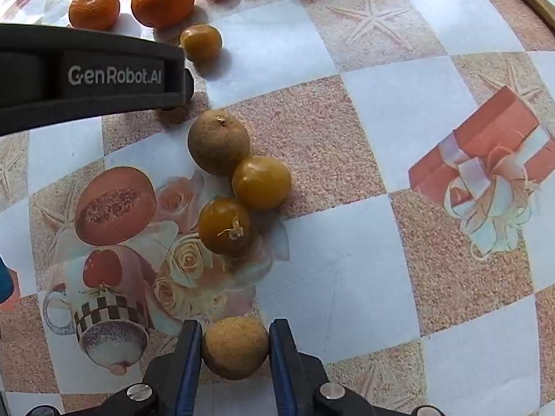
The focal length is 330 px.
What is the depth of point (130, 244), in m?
0.157
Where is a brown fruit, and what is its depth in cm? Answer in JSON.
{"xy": [219, 143], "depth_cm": 12.5}
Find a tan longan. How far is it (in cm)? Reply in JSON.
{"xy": [235, 346], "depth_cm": 10.5}
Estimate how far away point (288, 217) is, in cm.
13.7
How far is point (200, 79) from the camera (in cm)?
15.5
